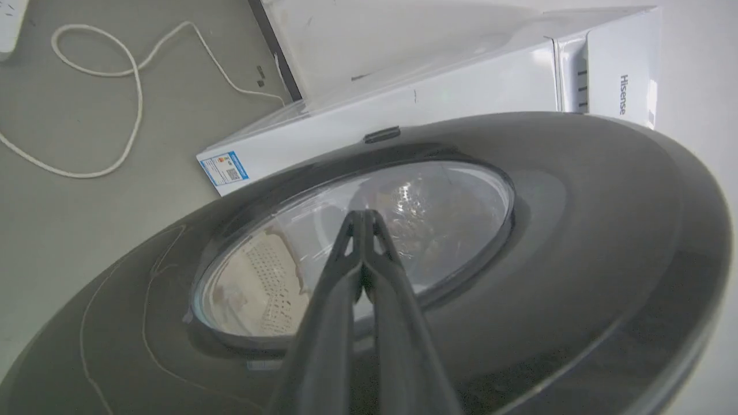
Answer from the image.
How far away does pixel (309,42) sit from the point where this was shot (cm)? About 100.5 cm.
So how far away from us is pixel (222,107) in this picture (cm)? About 75.5 cm.
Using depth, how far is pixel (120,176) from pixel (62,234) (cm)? About 13.7 cm.
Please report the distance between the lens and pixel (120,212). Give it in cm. About 51.2 cm.
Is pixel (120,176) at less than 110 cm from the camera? Yes.
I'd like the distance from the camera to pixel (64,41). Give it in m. About 0.458 m.
